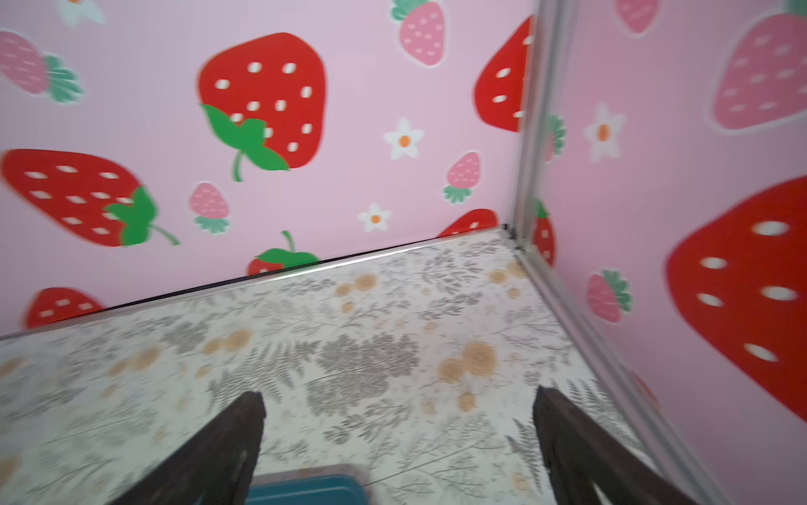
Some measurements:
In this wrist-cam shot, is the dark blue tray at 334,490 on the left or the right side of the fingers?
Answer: Left.
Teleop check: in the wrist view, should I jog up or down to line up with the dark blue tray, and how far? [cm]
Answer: 24.0 cm down.
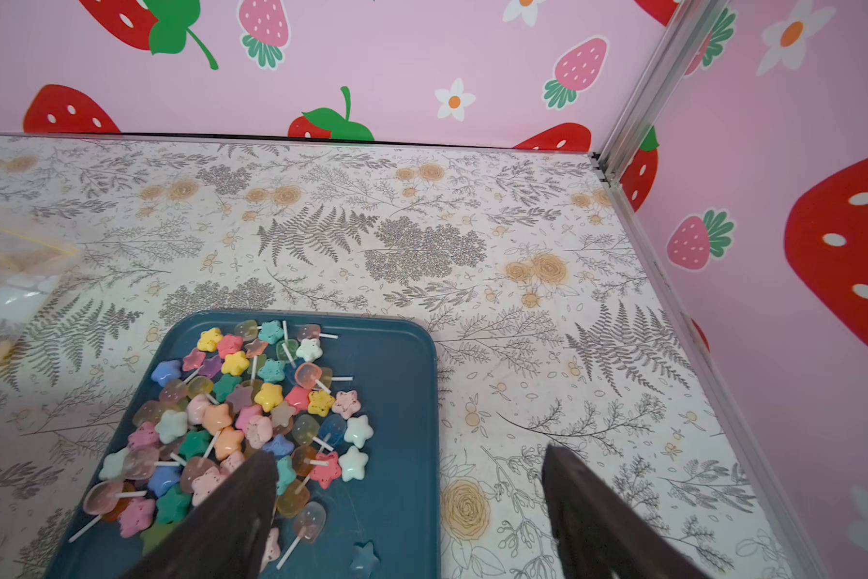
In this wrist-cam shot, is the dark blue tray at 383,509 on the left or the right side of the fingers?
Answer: Left.
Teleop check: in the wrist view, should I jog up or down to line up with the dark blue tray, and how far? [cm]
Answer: 17.5 cm down.
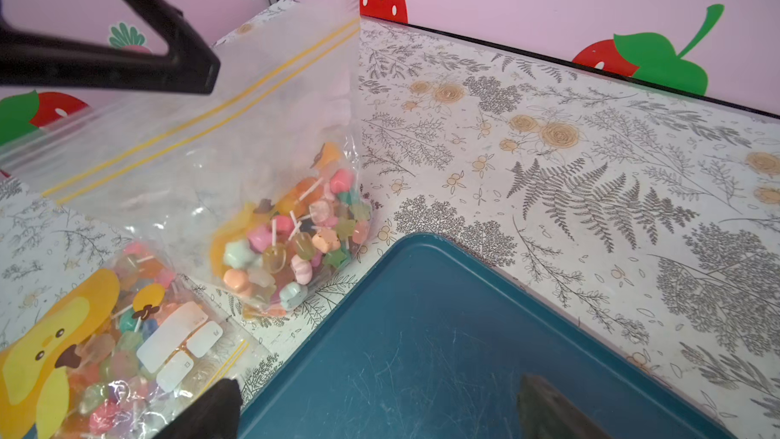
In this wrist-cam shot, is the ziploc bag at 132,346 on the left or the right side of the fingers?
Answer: Left.
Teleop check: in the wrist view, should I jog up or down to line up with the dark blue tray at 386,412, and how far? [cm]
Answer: 11.2 cm down.
